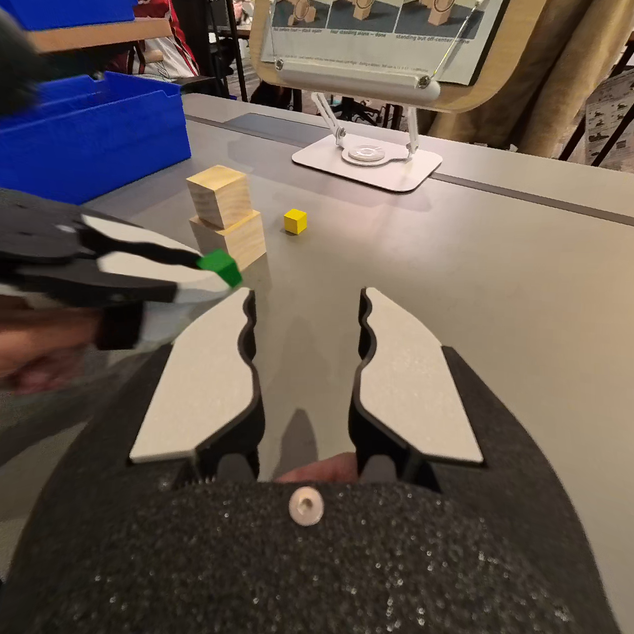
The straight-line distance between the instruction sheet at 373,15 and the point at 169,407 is 45.0 centimeters.
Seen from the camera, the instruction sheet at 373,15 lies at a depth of 31.4 centimeters.
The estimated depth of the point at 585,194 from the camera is 41.0 centimeters.
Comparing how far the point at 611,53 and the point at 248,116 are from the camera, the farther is the point at 611,53.
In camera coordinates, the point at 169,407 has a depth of 7.0 centimeters.
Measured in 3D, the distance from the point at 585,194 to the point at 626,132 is 197.1 centimeters.
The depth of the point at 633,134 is 158.0 centimeters.
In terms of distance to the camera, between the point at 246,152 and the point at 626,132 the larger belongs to the point at 626,132.
